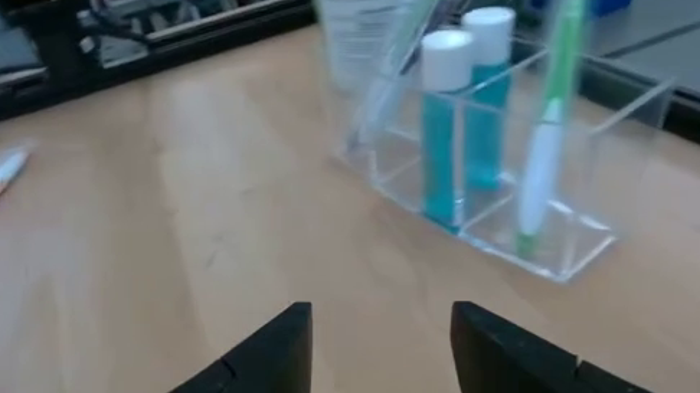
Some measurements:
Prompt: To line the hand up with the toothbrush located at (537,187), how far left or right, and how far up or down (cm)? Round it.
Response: 8 right / 0 up

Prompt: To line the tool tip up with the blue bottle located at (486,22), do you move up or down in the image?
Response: up

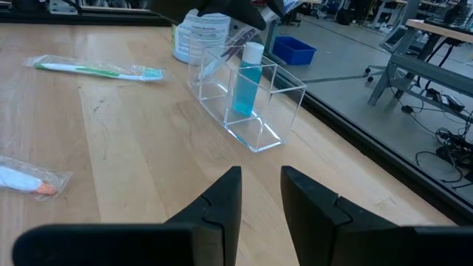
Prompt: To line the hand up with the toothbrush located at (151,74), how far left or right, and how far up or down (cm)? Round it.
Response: 14 left / 1 up

